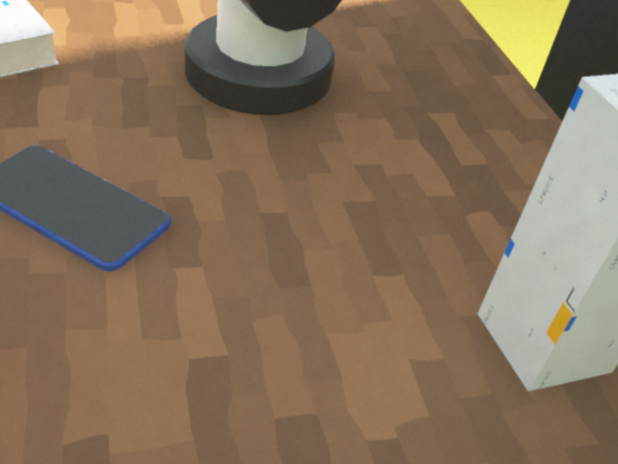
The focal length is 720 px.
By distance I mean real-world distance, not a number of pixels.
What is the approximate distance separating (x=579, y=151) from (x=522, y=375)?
154 millimetres

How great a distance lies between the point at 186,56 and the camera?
66.7cm

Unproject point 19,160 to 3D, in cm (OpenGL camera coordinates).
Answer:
(-22.7, 5.6, -55.3)

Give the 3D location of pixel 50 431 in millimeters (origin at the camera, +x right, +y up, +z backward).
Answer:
(-146, -112, -394)

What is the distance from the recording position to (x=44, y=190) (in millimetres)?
531

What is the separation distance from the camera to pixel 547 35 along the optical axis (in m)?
2.639

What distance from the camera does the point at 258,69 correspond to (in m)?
0.648

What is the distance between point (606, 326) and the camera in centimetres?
43.4

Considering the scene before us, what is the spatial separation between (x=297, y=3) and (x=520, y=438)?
38.2 cm

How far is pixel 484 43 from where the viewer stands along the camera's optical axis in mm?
819

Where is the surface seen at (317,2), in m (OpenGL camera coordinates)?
(0.006, 0.194, -0.614)

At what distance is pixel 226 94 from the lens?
0.645 metres

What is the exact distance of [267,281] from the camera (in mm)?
503

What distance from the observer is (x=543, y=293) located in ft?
1.423
